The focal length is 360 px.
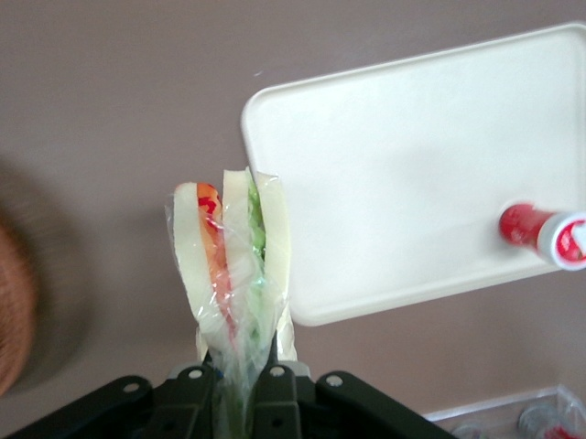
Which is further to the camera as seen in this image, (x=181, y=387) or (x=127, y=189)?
(x=127, y=189)

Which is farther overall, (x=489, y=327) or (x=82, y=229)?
(x=489, y=327)

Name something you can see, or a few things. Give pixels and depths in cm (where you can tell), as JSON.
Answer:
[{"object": "tray", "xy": [403, 165], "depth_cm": 38.9}, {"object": "clear-wrapped sandwich", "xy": [233, 264]}]

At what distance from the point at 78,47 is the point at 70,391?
0.386m

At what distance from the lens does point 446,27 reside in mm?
364

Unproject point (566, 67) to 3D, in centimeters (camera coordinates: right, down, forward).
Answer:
(29.0, -16.8, 37.9)

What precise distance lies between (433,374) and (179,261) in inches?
16.43

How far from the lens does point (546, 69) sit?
377mm

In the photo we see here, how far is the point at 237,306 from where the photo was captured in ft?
0.451

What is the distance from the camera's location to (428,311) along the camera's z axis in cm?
43.1

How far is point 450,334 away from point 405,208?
175 millimetres

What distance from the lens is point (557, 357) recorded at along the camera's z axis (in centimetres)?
45.7

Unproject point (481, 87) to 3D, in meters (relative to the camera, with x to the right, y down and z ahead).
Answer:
(0.198, -0.147, 0.377)

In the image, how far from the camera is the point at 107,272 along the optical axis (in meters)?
0.394

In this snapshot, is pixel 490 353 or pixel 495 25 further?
pixel 490 353

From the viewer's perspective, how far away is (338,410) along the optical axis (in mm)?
101

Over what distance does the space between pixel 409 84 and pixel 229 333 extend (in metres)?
0.337

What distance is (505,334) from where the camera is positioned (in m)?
0.445
